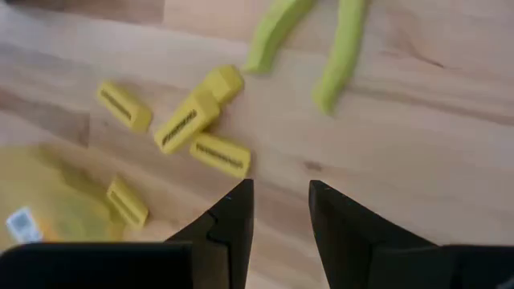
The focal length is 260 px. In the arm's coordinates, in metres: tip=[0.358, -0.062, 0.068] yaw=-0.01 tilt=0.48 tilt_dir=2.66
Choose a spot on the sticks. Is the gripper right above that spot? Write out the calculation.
Sticks: pixel (222, 155)
Spot straight below the gripper: (319, 157)
Gap right in the picture: about -0.070 m
Gap up in the picture: about -0.003 m
Picture right, in the arm's axes = (cos(yaw), sin(yaw)) = (cos(-0.01), sin(-0.01)) = (1.000, -0.010)
Picture up, in the arm's axes = (-sin(yaw), cos(yaw)) = (0.010, 1.000)
Move = gap right * picture right + gap up * picture up = -0.070 * (1.000, -0.010) + (-0.003) * (0.010, 1.000) = (-0.070, -0.002) m
Target = tip + move = (0.358, -0.062) + (-0.070, -0.002) = (0.288, -0.064) m
Length of the move = sqrt((-0.070)^2 + (-0.002)^2) = 0.070 m
Lined up (within 0.02 m)? 0.070 >= 0.02, so no
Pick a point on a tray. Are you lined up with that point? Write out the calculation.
Tray: pixel (48, 201)
Spot straight below the gripper: (319, 157)
Gap right in the picture: about -0.275 m
Gap up in the picture: about -0.066 m
Picture right, in the arm's axes = (cos(yaw), sin(yaw)) = (cos(-0.01), sin(-0.01)) = (1.000, -0.010)
Picture up, in the arm's axes = (-sin(yaw), cos(yaw)) = (0.010, 1.000)
Move = gap right * picture right + gap up * picture up = -0.275 * (1.000, -0.010) + (-0.066) * (0.010, 1.000) = (-0.276, -0.063) m
Target = tip + move = (0.358, -0.062) + (-0.276, -0.063) = (0.082, -0.125) m
Length of the move = sqrt((-0.276)^2 + (-0.063)^2) = 0.283 m
Lined up (within 0.02 m)? 0.283 >= 0.02, so no
